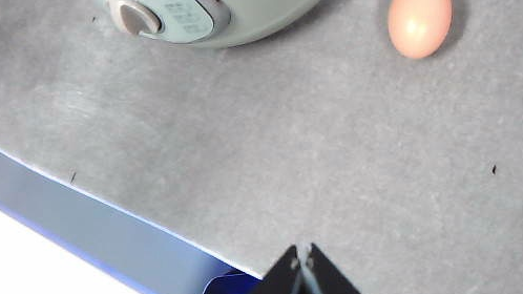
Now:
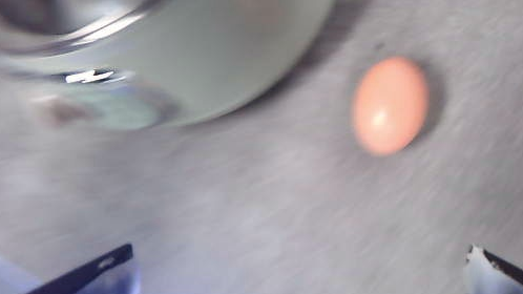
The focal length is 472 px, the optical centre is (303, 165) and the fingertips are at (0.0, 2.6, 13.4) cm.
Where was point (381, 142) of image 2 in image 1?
[412, 47]
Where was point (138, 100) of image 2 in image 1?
[196, 7]
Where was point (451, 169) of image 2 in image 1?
[475, 71]
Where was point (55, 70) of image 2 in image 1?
out of view
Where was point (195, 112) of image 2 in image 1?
[245, 26]
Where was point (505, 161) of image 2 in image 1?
[522, 62]
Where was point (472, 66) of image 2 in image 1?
out of view
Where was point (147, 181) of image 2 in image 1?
[197, 100]
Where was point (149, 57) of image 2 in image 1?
out of view
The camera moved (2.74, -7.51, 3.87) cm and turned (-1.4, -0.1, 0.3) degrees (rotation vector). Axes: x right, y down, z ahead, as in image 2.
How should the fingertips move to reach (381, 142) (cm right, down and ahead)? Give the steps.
Same point in image 1: (412, 47)
Lens distortion: small
Corrected for the turn = (412, 47) rotated by (1.4, 0.1, -0.3) degrees = (413, 34)
Disparity in y = 34 - 142 = -108 px
Pixels from centre = 34 - 165 = -131 px
Depth = (focal length · move down - pixels from centre · move ahead) / disparity = (472 · (-7.51) - (-131) · 3.87) / (-108) = (-3544.72 - (-506.97)) / (-108) = -3037.75 / (-108) = 28.1 cm
Right of the camera = (x - centre x) · depth / focal length = (381 - 303) · 28.1 / 472 = 4.6 cm
Down from the camera = (y - centre y) · depth / focal length = (142 - 165) · 28.1 / 472 = -1.4 cm
From the fingertips = (right, down, depth) - fingertips = (4.6, -1.4, 28.1) - (0.0, 2.6, 13.4) = (4.6, -4.0, 14.7) cm
Between the fingers? no
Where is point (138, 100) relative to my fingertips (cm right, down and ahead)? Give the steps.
Same point in image 1: (196, 7)
Lens distortion: small
Corrected for the turn = (196, 7) rotated by (1.4, 0.1, -0.3) degrees = (195, -5)
Disparity in y = -5 - 100 = -105 px
Pixels from centre = -5 - 165 = -170 px
Depth = (focal length · move down - pixels from centre · move ahead) / disparity = (472 · (-7.51) - (-170) · 3.87) / (-105) = (-3544.72 - (-657.9)) / (-105) = -2886.82 / (-105) = 27.5 cm
Right of the camera = (x - centre x) · depth / focal length = (138 - 303) · 27.5 / 472 = -9.6 cm
Down from the camera = (y - centre y) · depth / focal length = (100 - 165) · 27.5 / 472 = -3.8 cm
From the fingertips = (right, down, depth) - fingertips = (-9.6, -3.8, 27.5) - (0.0, 2.6, 13.4) = (-9.6, -6.4, 14.1) cm
Between the fingers? no
